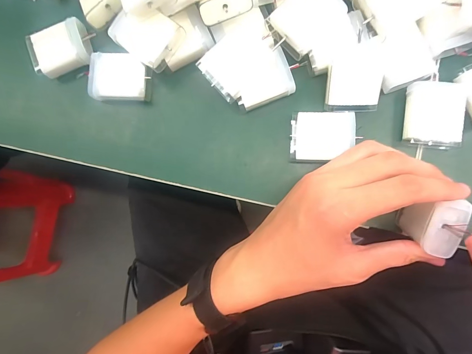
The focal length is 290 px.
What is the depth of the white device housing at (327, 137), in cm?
24.4
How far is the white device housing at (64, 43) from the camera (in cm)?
26.4
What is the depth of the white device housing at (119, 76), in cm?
26.1
